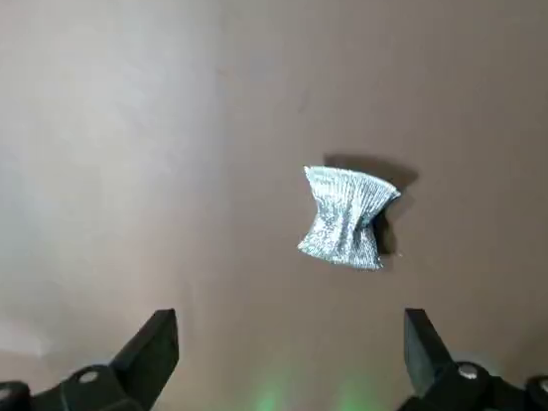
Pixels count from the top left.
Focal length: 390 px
Would a 100 millimetres advance of the TCP along its approach vector fall short of the silver sponge cloth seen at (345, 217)?
a) No b) Yes
-> b) Yes
What's the horizontal offset of the silver sponge cloth from the tool tip in this view?
a) right 36 millimetres b) left 36 millimetres
-> a) right 36 millimetres
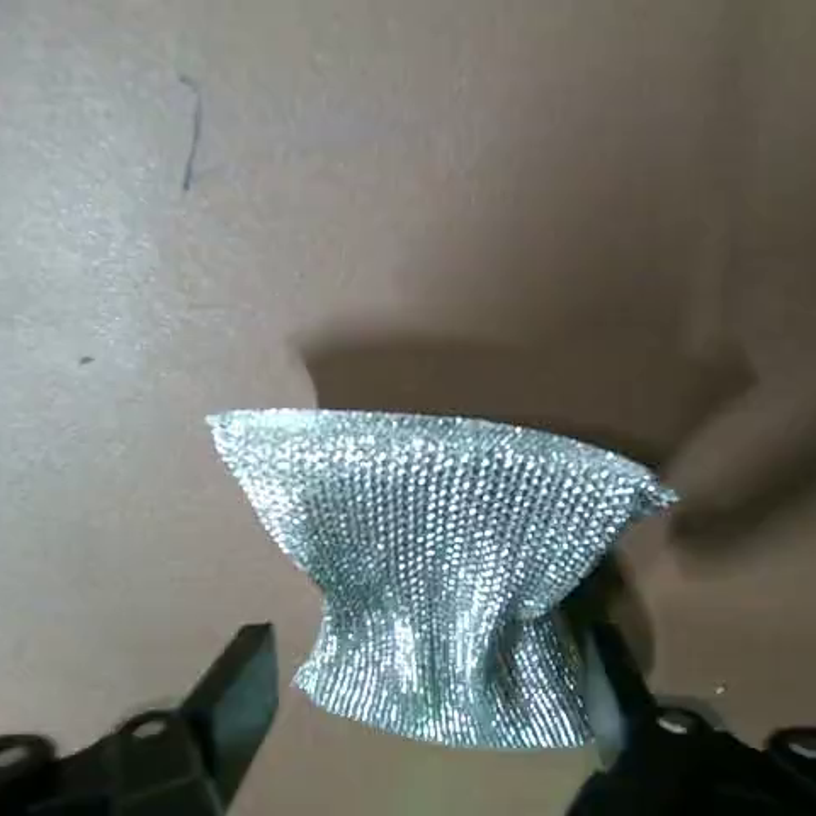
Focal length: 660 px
What's the horizontal offset of the silver sponge cloth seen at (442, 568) from the tool tip in this view? I need it in millimetres.
-> right 2 millimetres
